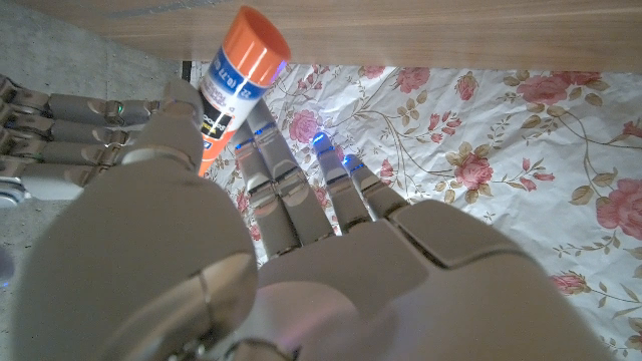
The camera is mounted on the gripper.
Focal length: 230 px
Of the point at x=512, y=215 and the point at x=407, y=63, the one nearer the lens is the point at x=512, y=215.
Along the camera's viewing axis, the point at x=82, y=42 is 62.2 centimetres out.
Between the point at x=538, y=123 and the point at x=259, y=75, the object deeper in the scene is the point at x=538, y=123.
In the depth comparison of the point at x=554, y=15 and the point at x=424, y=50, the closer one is the point at x=554, y=15.
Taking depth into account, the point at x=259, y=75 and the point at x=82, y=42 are 87.3 centimetres apart.
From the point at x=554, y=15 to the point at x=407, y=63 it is 21.7 centimetres.
